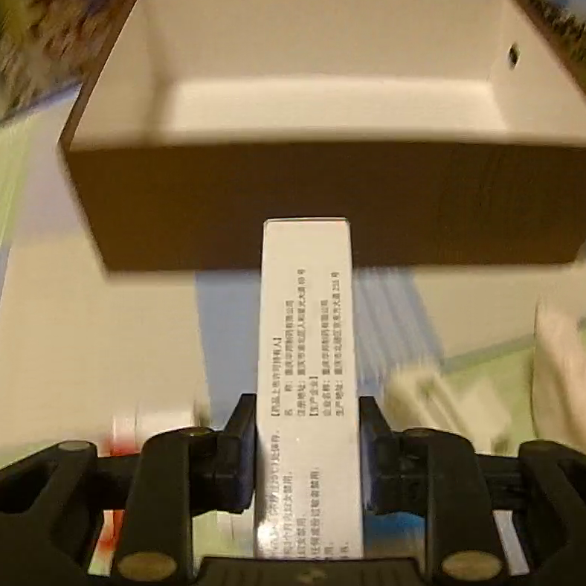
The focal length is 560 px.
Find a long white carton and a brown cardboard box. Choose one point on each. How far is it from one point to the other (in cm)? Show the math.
Long white carton: at (309, 451), depth ≈ 13.1 cm
Brown cardboard box: at (421, 111), depth ≈ 50.1 cm
Gap across the image ≈ 22.2 cm
Depth gap = 50.1 - 13.1 = 37.0 cm
Straight-line distance = √(gap across the image² + depth gap²) = √(22.2² + 37.0²) = 43.1 cm
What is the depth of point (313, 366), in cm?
14.2
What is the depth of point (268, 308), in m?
0.151
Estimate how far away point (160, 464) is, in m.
0.088
